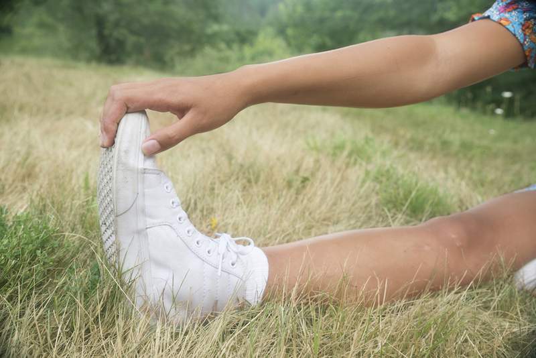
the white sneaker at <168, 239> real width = 10.9 cm
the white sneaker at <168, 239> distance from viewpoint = 82.9 cm
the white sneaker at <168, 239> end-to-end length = 25.0 cm
